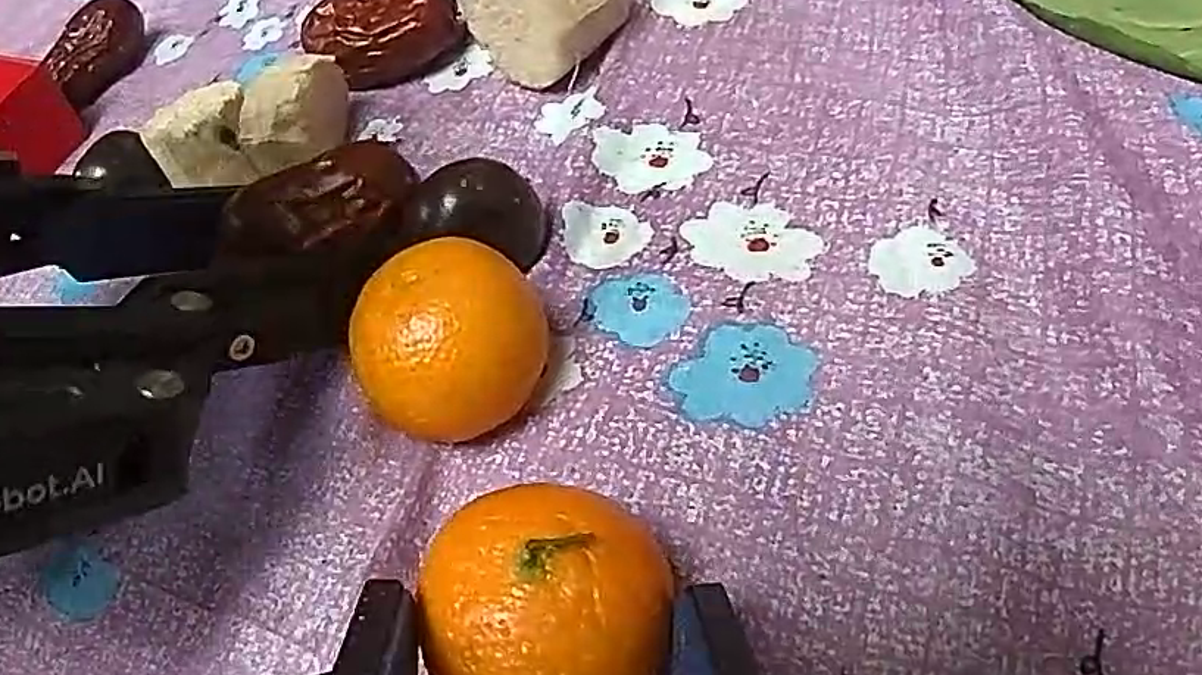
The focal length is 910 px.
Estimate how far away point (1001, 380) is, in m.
0.141
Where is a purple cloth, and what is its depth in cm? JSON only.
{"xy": [1001, 349], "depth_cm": 14.4}
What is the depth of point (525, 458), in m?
0.158
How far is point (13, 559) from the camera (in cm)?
17.4
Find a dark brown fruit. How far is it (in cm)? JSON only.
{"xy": [486, 203], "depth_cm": 17.4}
